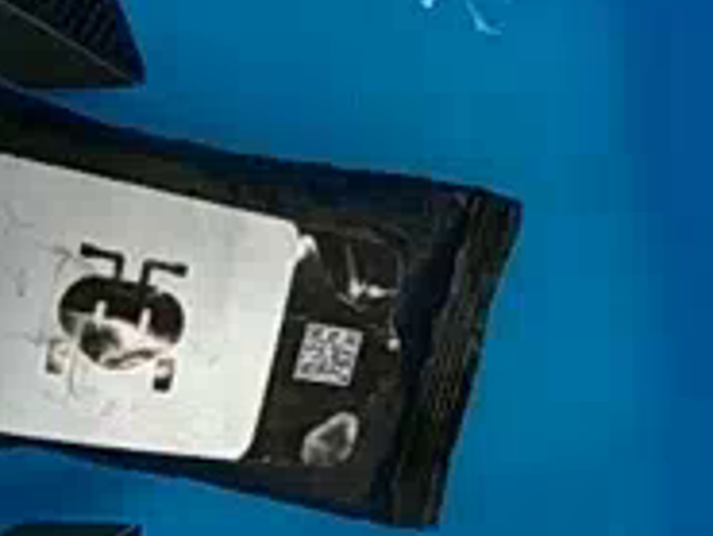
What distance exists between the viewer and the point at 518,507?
23.4 cm

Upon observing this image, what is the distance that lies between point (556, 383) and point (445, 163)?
0.069 metres

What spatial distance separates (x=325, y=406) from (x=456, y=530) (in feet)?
0.218

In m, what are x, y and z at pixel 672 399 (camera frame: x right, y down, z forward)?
(0.089, 0.037, 0.227)

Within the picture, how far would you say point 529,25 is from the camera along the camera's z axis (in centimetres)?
21.4

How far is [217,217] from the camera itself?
0.181 m

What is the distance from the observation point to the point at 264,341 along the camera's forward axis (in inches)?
7.38

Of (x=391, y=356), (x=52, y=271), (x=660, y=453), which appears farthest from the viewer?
(x=660, y=453)

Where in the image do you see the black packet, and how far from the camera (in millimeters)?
(102,318), 179 millimeters

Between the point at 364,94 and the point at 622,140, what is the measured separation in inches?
2.77

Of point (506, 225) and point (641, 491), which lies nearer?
point (506, 225)

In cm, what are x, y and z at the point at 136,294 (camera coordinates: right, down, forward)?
(-4.5, 0.6, 18.0)

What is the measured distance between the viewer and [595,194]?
22.3cm

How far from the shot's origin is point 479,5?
21.2 cm

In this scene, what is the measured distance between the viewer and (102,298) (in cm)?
17.9

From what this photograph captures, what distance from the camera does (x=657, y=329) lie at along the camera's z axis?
226 millimetres

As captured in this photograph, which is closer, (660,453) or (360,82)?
(360,82)

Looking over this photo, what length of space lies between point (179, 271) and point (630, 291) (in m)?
0.123
